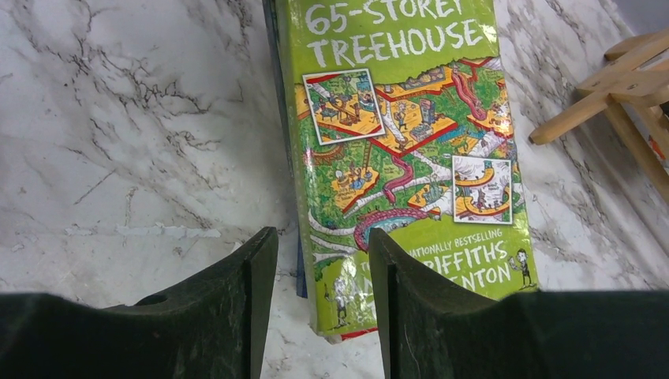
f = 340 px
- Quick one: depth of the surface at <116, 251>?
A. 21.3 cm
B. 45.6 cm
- A.
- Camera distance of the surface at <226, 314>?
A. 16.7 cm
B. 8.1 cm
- B.
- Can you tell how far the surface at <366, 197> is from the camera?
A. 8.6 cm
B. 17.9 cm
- B.
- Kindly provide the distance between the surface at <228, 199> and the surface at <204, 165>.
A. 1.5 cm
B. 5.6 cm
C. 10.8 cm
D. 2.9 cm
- D.
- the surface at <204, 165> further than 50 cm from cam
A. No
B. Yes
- A.
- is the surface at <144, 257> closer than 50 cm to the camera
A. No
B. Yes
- B.
